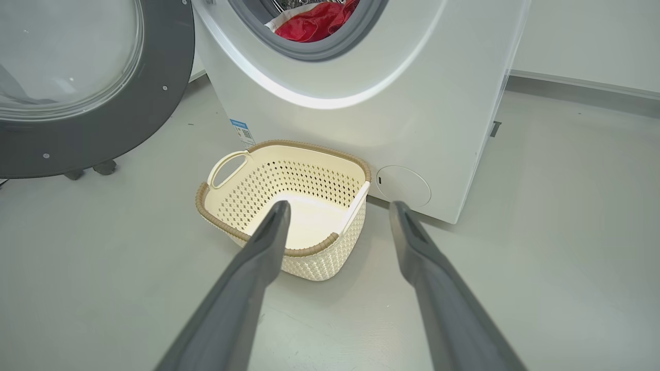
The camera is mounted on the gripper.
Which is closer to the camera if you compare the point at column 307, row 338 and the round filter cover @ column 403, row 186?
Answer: The point at column 307, row 338.
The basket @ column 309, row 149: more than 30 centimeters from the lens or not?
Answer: Yes.
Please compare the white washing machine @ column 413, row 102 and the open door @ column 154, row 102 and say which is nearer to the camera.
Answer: The white washing machine.
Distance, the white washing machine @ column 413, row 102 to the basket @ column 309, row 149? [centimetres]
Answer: 22.5 centimeters.
